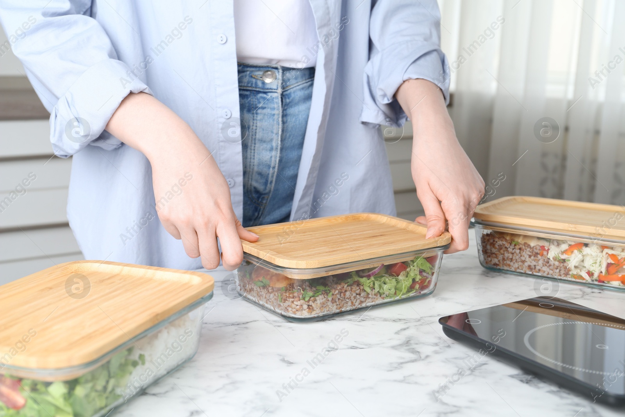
Now find how far the wooden lid at (339,240) is from the glass food container at (339,263). Tell me briefly.
Around 8.8 centimeters.

Tell me if the wooden lid at (339,240) is nearer to the camera than 120 centimeters. (Y/N)
Y

distance camera the glass food container at (339,263)
Tell me briefly.
78.4 centimeters or so.

How far away from the viewer does the spot at (266,18) sit? Answer in a sentence.
It's roughly 100.1 centimeters from the lens.

